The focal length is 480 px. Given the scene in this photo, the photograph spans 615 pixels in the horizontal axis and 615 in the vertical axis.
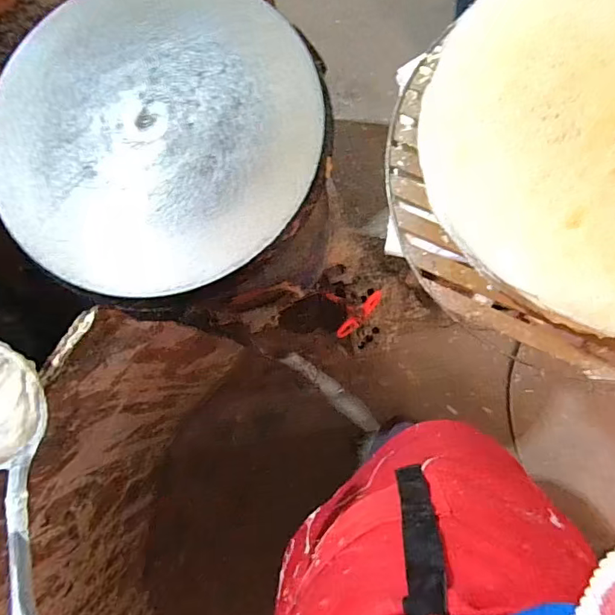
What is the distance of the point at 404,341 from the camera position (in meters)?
1.36

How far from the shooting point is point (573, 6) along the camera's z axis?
0.45 metres

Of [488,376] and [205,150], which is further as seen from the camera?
[488,376]

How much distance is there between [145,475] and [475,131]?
116.4cm

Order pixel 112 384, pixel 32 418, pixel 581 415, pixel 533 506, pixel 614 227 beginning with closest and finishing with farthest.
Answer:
1. pixel 32 418
2. pixel 614 227
3. pixel 533 506
4. pixel 112 384
5. pixel 581 415

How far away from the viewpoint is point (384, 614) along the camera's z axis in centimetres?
33.2

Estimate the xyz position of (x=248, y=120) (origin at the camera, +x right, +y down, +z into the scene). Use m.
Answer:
(-0.064, -0.205, 0.529)

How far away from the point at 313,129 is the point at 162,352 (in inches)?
21.79

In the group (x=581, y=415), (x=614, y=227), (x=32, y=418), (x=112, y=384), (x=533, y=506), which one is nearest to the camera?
(x=32, y=418)

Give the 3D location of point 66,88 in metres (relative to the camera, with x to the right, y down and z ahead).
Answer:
(-0.272, -0.248, 0.554)

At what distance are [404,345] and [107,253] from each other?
0.97 m

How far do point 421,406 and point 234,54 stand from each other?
106.9 cm

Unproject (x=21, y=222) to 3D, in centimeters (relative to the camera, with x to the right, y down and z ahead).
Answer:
(-31.5, -9.4, 54.7)

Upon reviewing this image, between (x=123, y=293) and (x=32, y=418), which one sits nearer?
(x=32, y=418)

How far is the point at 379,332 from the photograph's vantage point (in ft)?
4.47

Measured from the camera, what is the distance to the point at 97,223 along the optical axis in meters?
0.54

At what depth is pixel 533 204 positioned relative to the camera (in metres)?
0.44

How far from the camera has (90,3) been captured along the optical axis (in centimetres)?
58.2

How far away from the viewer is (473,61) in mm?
460

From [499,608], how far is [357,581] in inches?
4.36

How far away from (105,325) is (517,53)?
1.953ft

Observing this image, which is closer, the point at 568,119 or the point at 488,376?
the point at 568,119

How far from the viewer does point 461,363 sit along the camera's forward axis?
1.34 meters
